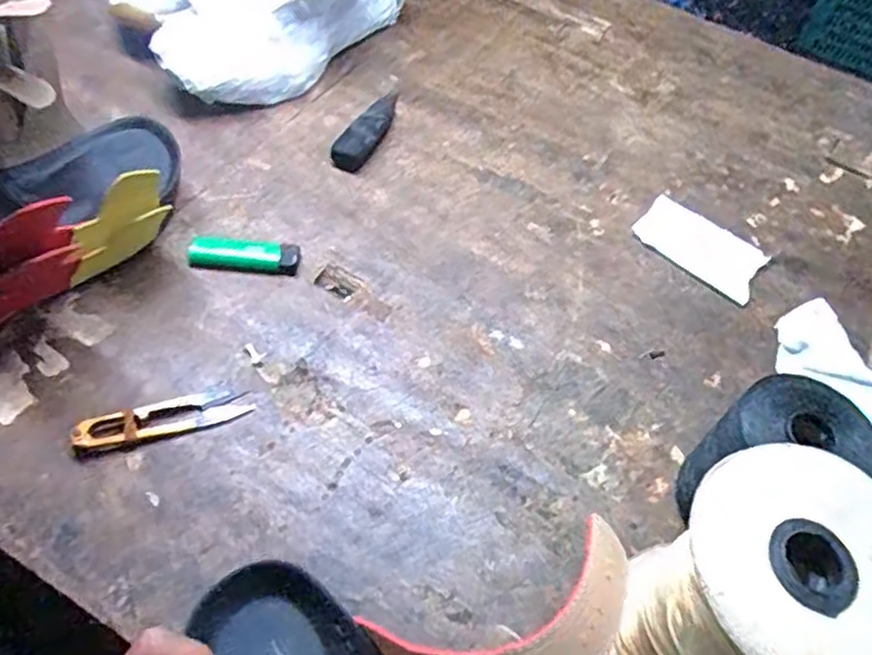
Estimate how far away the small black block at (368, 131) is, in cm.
61.5
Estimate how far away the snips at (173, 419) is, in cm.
42.7
